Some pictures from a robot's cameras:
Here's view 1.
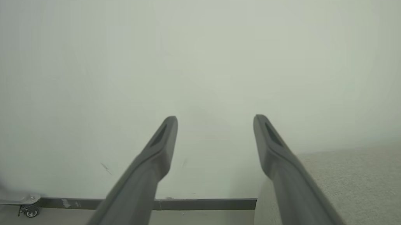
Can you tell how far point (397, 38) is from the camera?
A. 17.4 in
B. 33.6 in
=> A.
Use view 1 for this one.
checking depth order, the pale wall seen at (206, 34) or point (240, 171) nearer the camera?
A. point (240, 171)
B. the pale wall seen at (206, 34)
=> B.
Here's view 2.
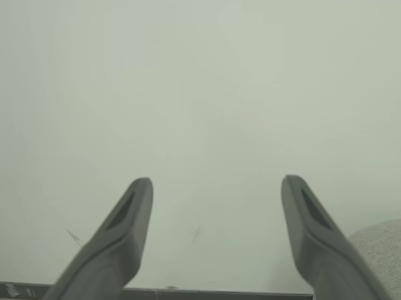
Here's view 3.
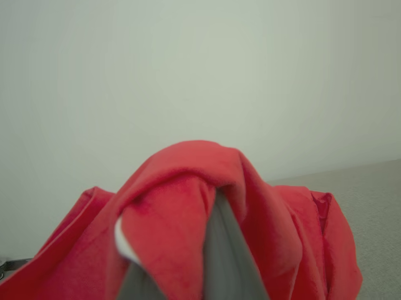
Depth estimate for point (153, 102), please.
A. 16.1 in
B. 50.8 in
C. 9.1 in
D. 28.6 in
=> D.
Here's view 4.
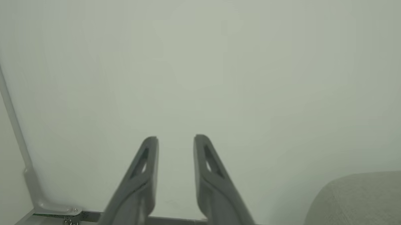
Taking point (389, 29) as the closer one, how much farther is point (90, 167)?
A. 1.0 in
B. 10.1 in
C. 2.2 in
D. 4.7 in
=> B.
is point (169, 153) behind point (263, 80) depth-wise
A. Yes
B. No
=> A.
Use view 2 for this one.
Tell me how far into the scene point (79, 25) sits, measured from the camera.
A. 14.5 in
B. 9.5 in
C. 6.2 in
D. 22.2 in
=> D.
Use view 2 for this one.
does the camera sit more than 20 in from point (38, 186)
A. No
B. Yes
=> B.
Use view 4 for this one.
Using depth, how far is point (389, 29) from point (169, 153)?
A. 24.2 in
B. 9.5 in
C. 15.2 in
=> A.
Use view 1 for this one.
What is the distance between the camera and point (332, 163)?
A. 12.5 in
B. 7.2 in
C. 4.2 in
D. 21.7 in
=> A.
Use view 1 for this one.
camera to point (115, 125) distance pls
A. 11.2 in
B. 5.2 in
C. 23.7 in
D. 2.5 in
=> C.
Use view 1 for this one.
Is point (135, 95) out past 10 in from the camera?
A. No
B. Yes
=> B.
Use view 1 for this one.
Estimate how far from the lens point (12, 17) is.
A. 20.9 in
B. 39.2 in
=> A.
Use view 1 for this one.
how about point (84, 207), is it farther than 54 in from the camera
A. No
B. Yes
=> A.
